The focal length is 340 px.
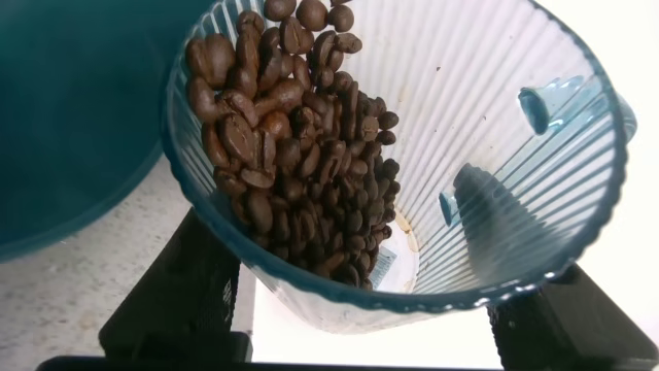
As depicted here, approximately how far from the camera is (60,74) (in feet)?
0.422

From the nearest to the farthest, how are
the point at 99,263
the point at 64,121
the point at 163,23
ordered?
the point at 64,121
the point at 163,23
the point at 99,263

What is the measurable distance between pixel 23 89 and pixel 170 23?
60 millimetres

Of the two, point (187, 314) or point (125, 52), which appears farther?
point (125, 52)

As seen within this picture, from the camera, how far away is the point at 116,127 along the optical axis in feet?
0.405

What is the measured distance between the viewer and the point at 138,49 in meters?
0.137

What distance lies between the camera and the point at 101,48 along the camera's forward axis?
0.136 m

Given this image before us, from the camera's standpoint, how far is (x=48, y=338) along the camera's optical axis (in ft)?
0.603

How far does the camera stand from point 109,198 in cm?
10.9

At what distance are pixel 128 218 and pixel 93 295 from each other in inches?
1.98

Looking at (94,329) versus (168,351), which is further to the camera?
(94,329)

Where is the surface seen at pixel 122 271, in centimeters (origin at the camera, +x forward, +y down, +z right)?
(22.6, 5.6, -14.0)

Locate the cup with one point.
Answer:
(494,134)

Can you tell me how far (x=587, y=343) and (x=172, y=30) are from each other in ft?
0.563

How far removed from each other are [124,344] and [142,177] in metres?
0.072

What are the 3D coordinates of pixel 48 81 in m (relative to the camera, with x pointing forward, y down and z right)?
(0.126, -0.041, -0.106)

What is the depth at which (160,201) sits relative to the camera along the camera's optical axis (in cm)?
24.6

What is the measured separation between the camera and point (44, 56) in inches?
5.13
